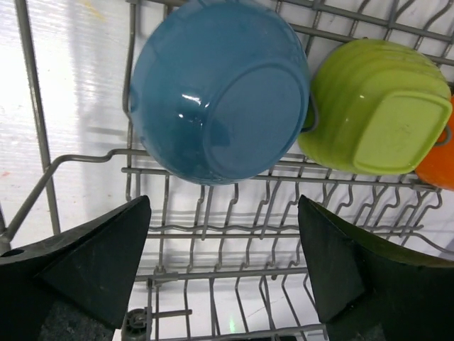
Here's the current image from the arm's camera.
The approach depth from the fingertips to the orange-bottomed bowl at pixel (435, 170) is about 7.4cm.
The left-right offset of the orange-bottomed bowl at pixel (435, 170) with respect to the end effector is 18.2cm right.
